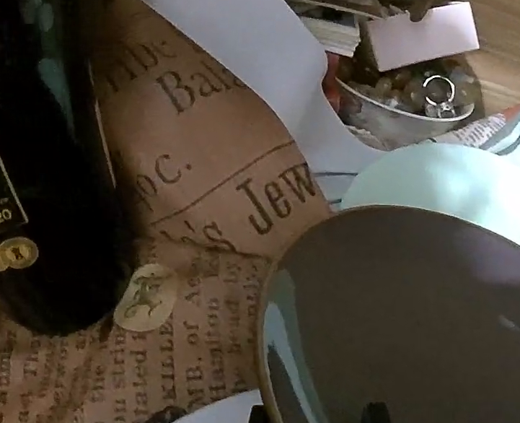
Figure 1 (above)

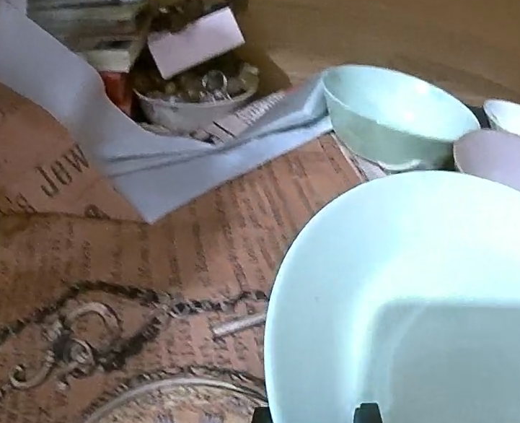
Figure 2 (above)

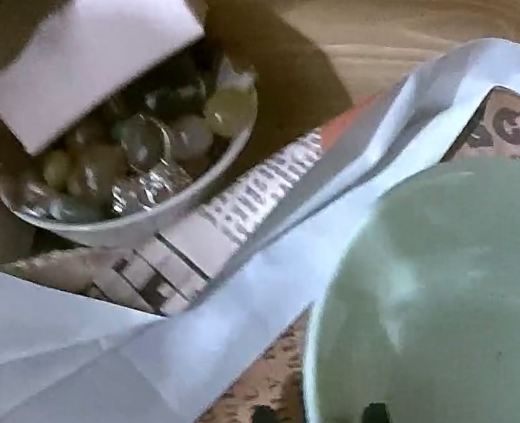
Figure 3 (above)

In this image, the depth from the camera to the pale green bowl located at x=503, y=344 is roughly 133 mm.
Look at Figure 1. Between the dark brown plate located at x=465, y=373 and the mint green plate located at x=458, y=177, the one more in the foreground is the dark brown plate.
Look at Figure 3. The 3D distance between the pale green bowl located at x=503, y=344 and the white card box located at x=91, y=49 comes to 166 mm.
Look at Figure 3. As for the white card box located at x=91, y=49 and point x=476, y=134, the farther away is point x=476, y=134.
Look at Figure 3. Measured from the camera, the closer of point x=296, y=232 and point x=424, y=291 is point x=424, y=291.
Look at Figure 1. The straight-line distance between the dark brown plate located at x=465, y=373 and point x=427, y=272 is 48 mm.
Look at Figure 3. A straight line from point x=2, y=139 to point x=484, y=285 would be 178 mm long.
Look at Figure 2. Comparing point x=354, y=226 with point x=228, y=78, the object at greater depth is point x=228, y=78.
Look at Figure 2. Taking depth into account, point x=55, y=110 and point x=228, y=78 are 146 mm apart.
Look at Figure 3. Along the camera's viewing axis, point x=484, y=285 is 139 mm out.
